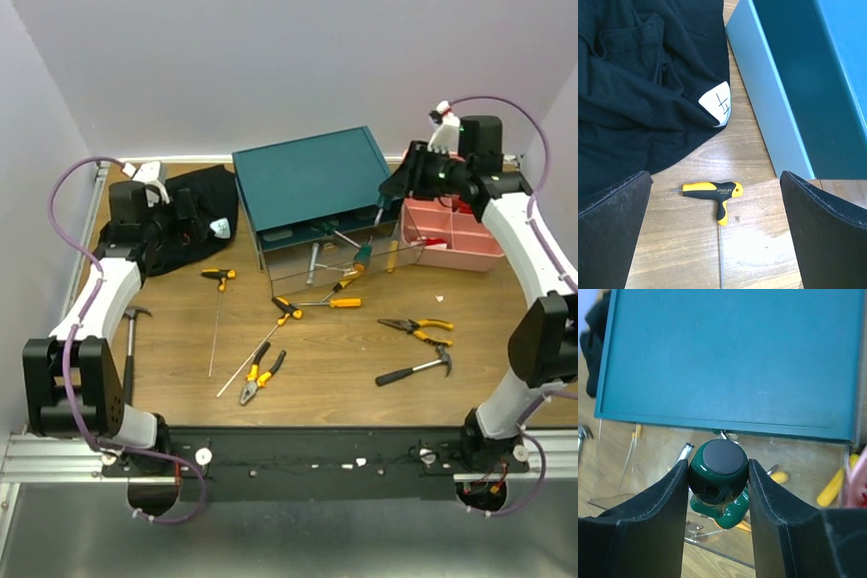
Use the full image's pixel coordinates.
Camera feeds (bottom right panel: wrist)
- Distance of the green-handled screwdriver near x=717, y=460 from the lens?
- approx. 5.2 inches
